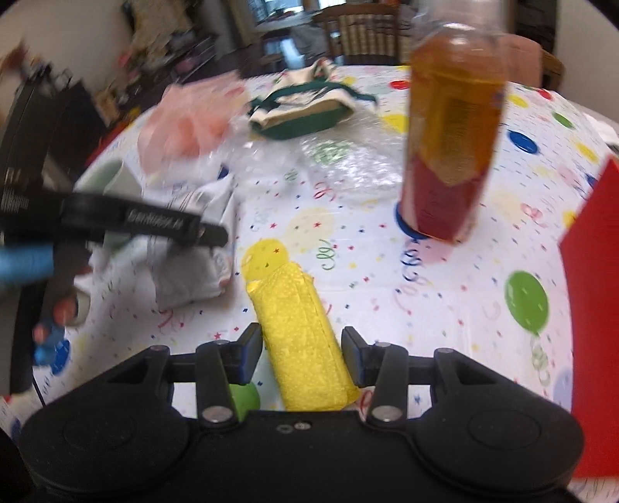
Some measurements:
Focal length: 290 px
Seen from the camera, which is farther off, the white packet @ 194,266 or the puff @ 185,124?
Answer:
puff
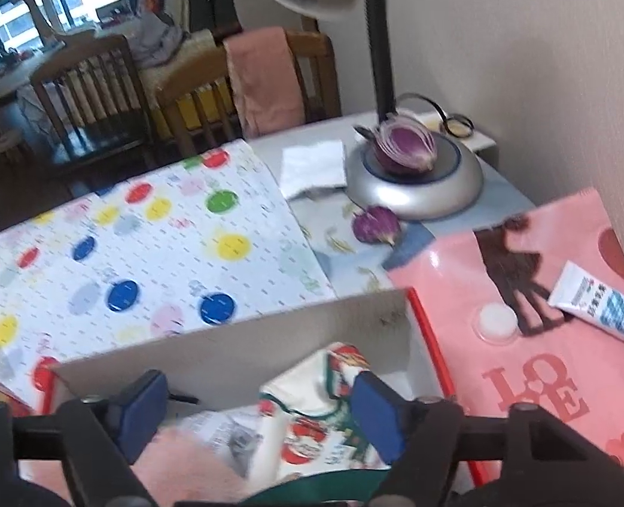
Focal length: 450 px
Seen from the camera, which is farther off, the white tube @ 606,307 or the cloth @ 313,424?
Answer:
white tube
